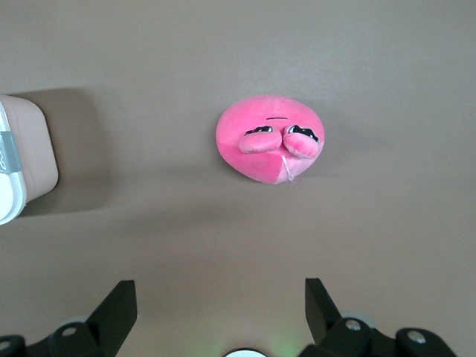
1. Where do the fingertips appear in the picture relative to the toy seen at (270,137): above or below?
below
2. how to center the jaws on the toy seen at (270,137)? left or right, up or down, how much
right by 5.5 centimeters, then up by 9.1 centimeters
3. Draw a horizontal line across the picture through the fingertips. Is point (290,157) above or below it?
above
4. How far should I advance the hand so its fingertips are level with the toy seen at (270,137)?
24.8 centimeters
